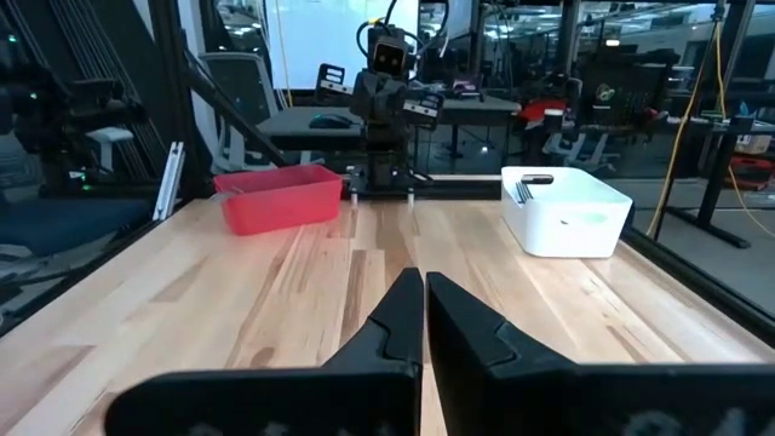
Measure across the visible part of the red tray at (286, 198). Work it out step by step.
Real span: about 18.2 cm
Edges: (222, 206), (340, 191)
Span in pixels = sqrt((340 - 222)^2 + (206 - 191)^2) = 119 px
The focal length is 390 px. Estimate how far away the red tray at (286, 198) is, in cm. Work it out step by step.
Distance = focal length * real span / span in pixels = 390 * 18.2 / 119 = 59.6 cm
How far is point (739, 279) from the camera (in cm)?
222.7
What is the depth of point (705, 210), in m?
3.01
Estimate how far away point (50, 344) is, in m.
0.36
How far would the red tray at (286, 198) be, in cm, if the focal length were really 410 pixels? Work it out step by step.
Distance = focal length * real span / span in pixels = 410 * 18.2 / 119 = 62.7 cm
